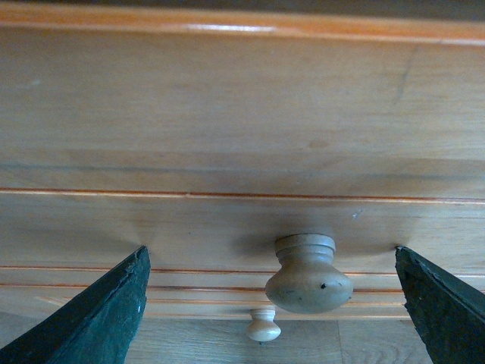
Which way, and how far, should the hand shift sideways to be centered on the drawer at (152,219), in cm?
left: 3.2
For the tool to point directly at the drawer at (152,219), does it move up or down in the camera picture?
up
